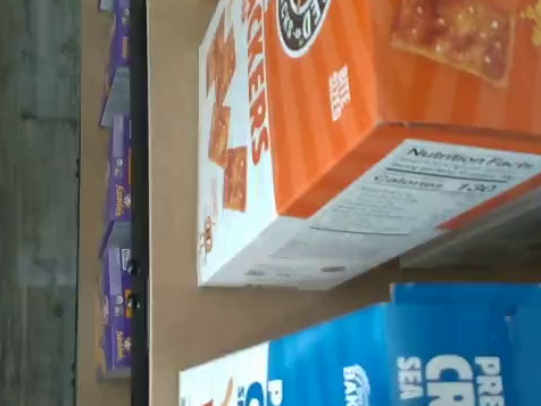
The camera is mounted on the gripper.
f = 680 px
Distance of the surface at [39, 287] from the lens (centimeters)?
About 103 cm from the camera.
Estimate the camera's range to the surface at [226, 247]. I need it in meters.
Maybe 0.30 m.
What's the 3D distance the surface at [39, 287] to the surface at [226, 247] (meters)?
roughly 0.80 m
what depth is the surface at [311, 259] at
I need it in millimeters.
296 mm from the camera.
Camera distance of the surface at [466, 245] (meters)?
Somewhere near 0.35 m.
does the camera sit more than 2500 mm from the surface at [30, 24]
No.
